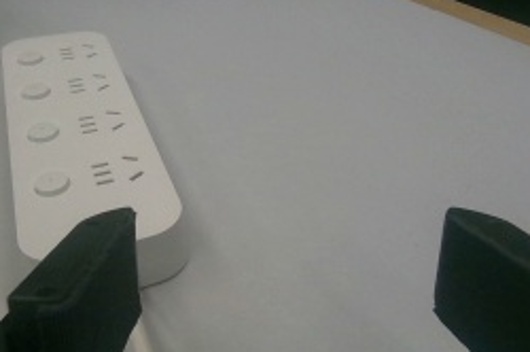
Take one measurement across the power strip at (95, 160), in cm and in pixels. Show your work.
Actual span ~ 6.8 cm
Opposite edges: (11, 170), (157, 153)
Span in pixels = sqrt((157 - 11)**2 + (170 - 153)**2) = 147 px
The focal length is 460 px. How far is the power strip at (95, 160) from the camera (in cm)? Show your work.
Distance = focal length * actual span / span in pixels = 460 * 6.8 / 147 = 21.3 cm
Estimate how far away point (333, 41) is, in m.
0.404
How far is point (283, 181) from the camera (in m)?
0.265
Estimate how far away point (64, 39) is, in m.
0.311
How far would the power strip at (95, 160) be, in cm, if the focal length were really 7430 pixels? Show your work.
Distance = focal length * actual span / span in pixels = 7430 * 6.8 / 147 = 343.7 cm
